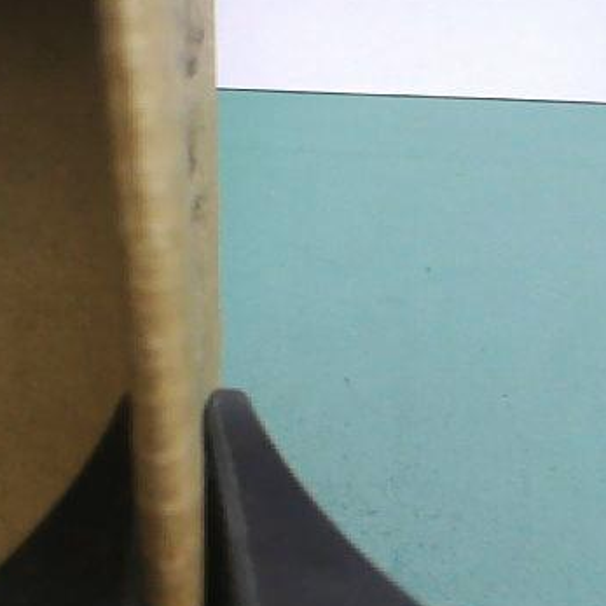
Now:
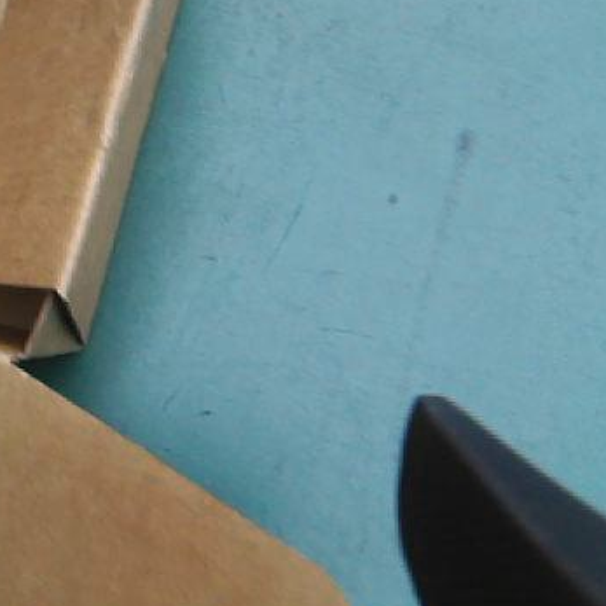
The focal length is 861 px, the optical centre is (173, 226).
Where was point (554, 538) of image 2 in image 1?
on the gripper
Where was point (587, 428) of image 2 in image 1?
out of view
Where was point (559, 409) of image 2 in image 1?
out of view
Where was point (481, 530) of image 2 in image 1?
on the gripper
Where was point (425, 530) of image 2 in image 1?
on the gripper
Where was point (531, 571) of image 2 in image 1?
on the gripper
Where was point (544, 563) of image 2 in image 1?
on the gripper
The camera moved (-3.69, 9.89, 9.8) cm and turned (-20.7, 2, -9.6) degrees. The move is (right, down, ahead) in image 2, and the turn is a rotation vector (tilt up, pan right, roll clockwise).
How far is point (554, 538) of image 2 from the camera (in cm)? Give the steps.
Match in image 1: it moves with the camera, so can't triangulate
Estimated depth: about 8.3 cm
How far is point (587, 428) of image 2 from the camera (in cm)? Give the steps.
Match in image 1: out of view, so can't triangulate
Estimated depth: about 30.7 cm
